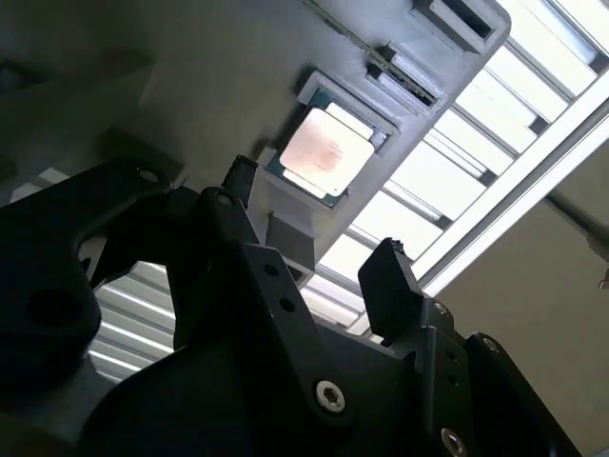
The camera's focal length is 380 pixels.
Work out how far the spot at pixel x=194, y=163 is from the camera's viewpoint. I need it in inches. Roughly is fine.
9 inches

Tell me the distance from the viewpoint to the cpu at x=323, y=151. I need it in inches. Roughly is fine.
8 inches

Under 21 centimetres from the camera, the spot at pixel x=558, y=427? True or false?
true

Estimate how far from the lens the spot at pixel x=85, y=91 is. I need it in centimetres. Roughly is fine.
13 centimetres

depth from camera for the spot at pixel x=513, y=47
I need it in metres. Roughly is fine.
0.20 metres

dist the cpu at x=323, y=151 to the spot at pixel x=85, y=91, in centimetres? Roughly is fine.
11 centimetres

